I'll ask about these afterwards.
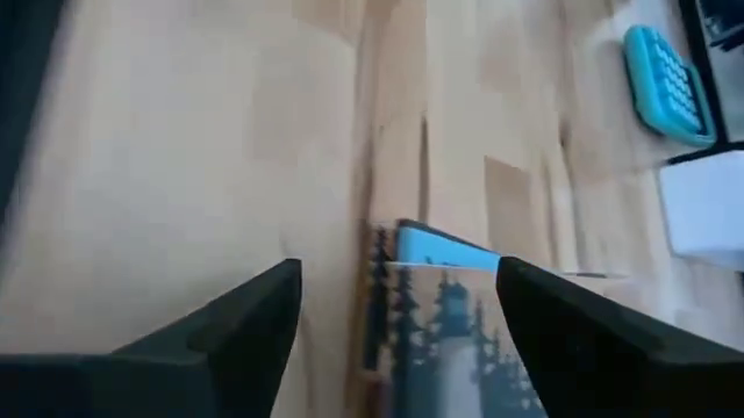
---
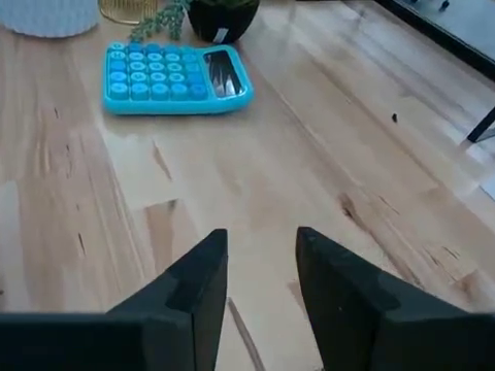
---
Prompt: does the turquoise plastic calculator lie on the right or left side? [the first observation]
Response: right

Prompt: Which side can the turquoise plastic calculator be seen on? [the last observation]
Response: left

